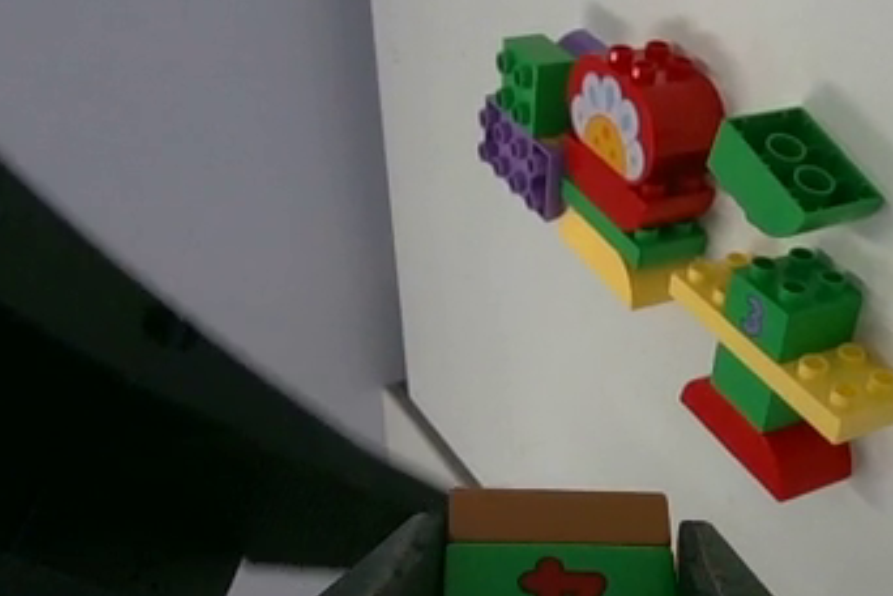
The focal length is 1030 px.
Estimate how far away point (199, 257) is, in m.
0.740
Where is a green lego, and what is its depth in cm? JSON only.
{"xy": [774, 160], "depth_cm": 31.9}
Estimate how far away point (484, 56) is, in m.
0.538
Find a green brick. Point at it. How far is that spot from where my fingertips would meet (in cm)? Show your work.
Where the fingertips would meet: pixel (563, 538), depth ≈ 14.9 cm
Green brick: pixel (797, 304), depth ≈ 32.3 cm
Forward = object depth − fingertip depth = 32.3 − 14.9 = 17.4 cm
Right of the fingertips ≈ 6.8 cm
Down from the fingertips ≈ -5.2 cm
Straight-line distance = √(forward² + right² + down²) = √(17.4² + 6.8² + (-5.2)²) = 19.4 cm
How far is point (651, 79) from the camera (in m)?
0.368
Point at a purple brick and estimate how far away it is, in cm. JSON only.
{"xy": [531, 165], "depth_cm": 43.3}
